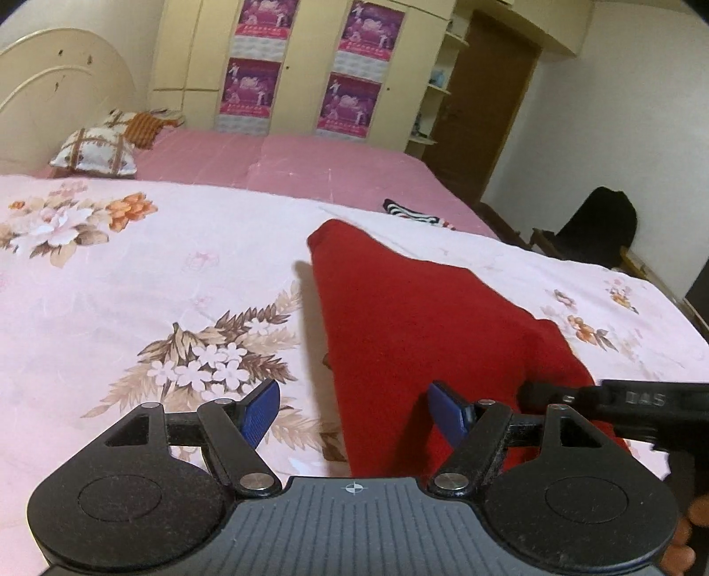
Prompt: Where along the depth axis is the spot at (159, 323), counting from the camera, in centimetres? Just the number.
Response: 21.7

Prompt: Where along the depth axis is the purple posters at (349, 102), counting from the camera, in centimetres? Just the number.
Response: 213.8

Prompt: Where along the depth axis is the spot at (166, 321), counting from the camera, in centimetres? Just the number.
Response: 22.1

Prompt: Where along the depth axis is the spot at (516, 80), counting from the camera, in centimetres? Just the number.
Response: 243.4

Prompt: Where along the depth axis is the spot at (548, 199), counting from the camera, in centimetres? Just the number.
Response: 251.8

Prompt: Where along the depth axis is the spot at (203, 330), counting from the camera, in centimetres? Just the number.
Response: 22.6

